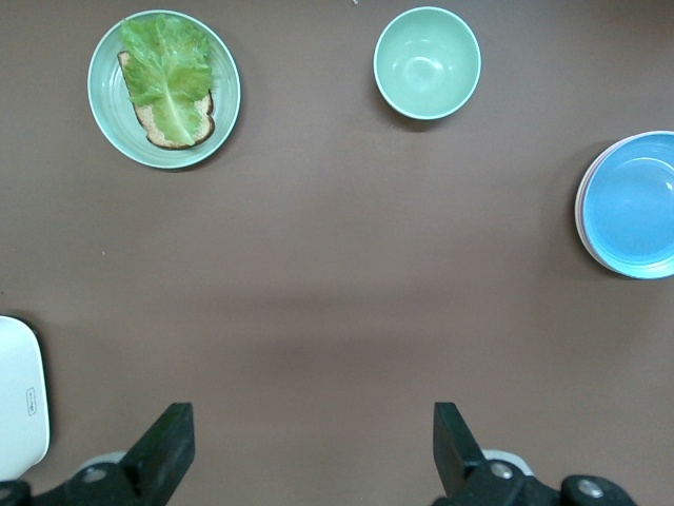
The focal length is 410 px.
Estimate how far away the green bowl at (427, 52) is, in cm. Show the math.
Actual size ≈ 13.6 cm
Opposite edges: (374, 63), (480, 63)
Apparent size = 480 - 374 = 106 px
Distance = focal length × actual size / apparent size = 410 × 13.6 / 106 = 52.6 cm
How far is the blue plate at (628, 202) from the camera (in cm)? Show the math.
Actual size ≈ 18.8 cm
Opposite edges: (627, 139), (627, 275)
Apparent size = 275 - 139 = 136 px
Distance = focal length × actual size / apparent size = 410 × 18.8 / 136 = 56.7 cm
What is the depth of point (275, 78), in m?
0.557
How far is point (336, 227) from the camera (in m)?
0.584
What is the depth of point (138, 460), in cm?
11.4
